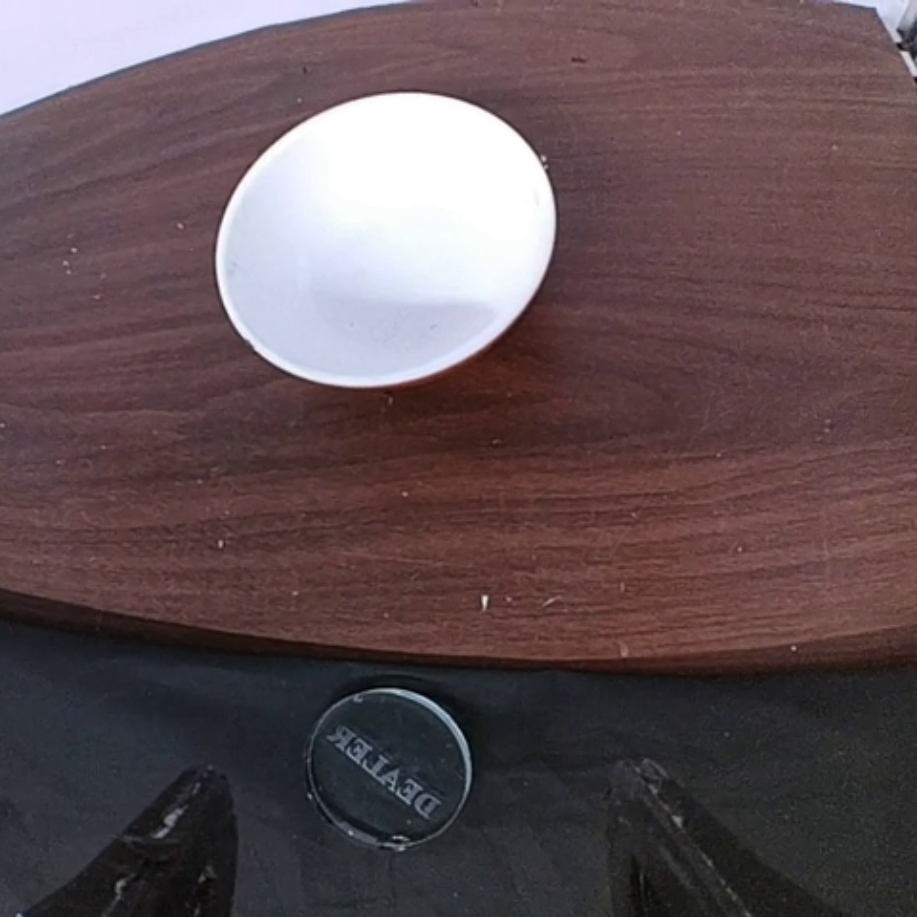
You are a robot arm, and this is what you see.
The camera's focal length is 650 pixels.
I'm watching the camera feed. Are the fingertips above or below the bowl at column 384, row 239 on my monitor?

below

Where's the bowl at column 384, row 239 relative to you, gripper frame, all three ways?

left by 1.1 centimeters, up by 6.7 centimeters, forward by 19.4 centimeters

